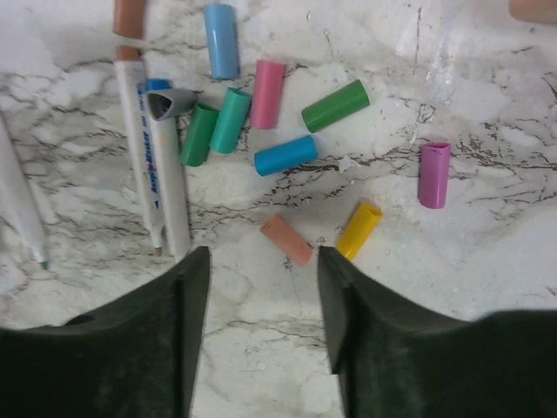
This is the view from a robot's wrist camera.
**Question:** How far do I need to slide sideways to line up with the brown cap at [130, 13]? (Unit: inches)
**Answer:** 2.3 to the left

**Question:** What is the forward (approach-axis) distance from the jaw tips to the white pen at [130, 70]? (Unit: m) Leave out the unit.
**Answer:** 0.079

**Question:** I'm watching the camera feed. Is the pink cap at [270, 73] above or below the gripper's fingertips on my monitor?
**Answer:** above

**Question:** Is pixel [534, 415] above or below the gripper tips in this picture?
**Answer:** below

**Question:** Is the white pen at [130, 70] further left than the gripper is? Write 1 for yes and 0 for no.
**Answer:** 1

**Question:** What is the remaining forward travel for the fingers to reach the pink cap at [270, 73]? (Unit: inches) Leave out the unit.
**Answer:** 2.5

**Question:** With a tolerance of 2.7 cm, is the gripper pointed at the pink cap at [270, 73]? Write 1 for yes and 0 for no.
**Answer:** 0

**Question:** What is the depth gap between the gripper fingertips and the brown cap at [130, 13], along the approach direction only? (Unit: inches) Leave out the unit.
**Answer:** 3.4

